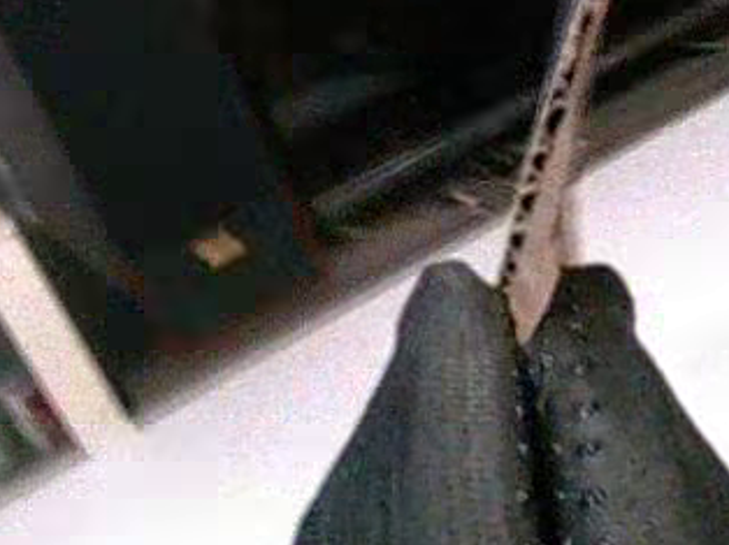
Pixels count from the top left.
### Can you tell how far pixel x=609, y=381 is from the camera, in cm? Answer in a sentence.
Pixel x=609, y=381 has a depth from the camera of 7.4 cm.

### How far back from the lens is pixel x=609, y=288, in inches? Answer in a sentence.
The estimated depth of pixel x=609, y=288 from the camera is 3.4 in.

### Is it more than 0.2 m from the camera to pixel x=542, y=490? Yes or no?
no

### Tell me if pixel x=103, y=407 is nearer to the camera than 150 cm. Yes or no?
yes

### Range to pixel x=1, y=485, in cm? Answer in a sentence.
From where the picture was taken, pixel x=1, y=485 is about 114.8 cm away.

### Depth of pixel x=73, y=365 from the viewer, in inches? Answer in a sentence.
The distance from the camera to pixel x=73, y=365 is 43.0 in.

